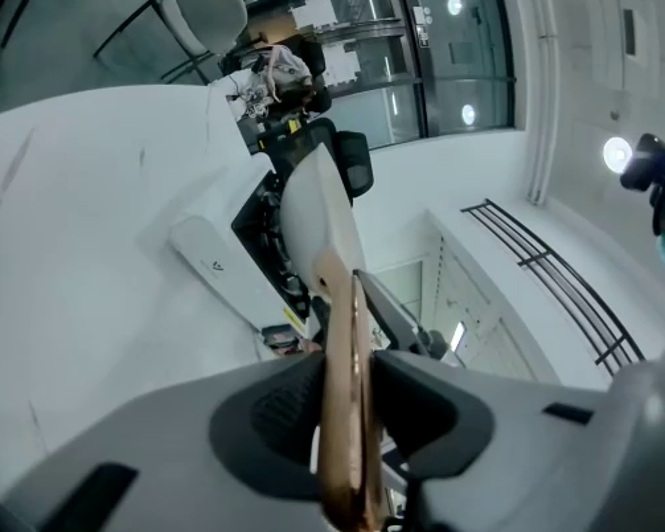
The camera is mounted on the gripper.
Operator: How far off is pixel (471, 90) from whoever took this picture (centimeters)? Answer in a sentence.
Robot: The z-distance from the camera to pixel (471, 90) is 202.7 centimeters.
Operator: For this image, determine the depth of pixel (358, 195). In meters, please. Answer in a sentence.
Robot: The range from the camera to pixel (358, 195) is 1.022 meters.
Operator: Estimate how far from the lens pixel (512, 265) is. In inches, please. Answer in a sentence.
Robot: Along the camera's viewing axis, pixel (512, 265) is 72.9 inches out.
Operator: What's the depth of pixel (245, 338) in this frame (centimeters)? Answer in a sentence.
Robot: In this image, the depth of pixel (245, 338) is roughly 29.2 centimeters.
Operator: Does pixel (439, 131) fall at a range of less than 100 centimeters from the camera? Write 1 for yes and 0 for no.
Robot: 0
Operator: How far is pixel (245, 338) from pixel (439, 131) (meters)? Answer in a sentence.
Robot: The 3D distance between pixel (245, 338) and pixel (439, 131) comes to 3.614 meters.
